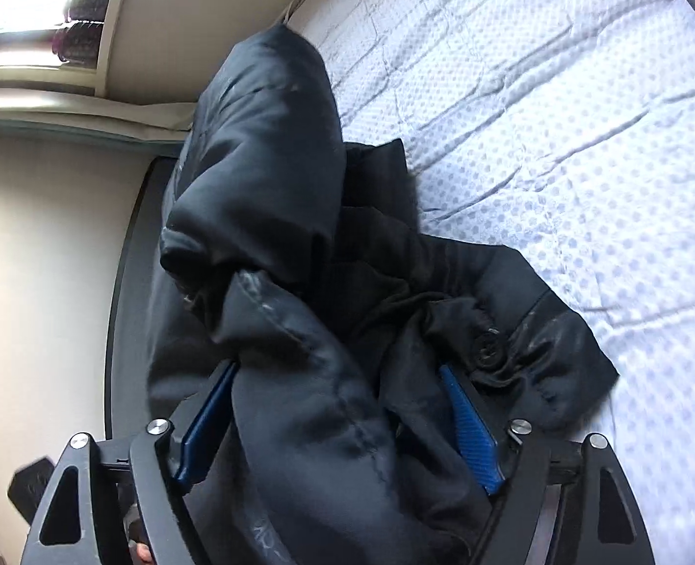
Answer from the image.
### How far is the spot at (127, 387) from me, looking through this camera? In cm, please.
Close to 76.4 cm.

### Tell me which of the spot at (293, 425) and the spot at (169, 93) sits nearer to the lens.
That would be the spot at (293, 425).

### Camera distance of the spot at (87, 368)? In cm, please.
70.3 cm or so.

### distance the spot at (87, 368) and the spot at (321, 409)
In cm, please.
About 109.9 cm.

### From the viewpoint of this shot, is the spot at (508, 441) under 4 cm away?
no

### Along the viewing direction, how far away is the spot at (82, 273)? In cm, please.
76.6 cm, roughly.

